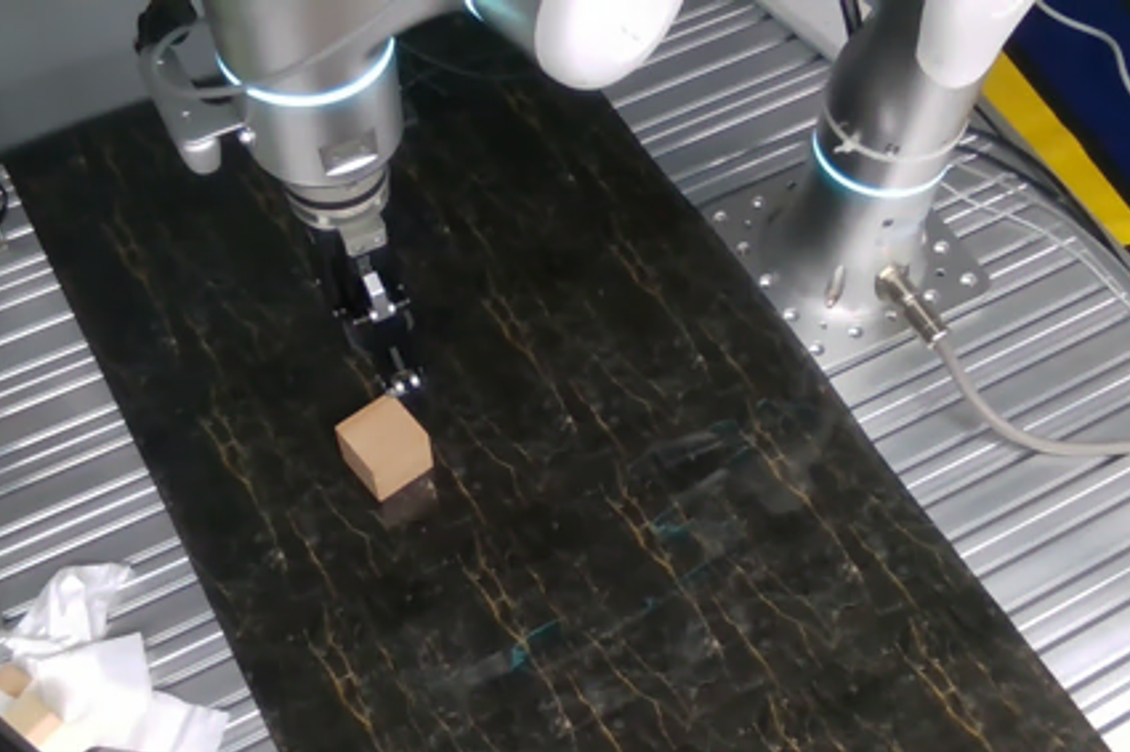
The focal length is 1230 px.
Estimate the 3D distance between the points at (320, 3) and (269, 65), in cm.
4.9
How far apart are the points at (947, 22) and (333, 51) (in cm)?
47.7
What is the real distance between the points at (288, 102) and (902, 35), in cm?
49.7
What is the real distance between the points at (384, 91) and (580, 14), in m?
0.16
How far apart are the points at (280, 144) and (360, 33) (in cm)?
8.9
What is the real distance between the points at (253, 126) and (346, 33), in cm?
9.4
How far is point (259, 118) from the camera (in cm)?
70.1
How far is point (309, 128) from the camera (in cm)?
69.9
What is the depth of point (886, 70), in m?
0.97
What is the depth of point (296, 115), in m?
0.69
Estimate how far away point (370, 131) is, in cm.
72.2
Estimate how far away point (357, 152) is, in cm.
72.7
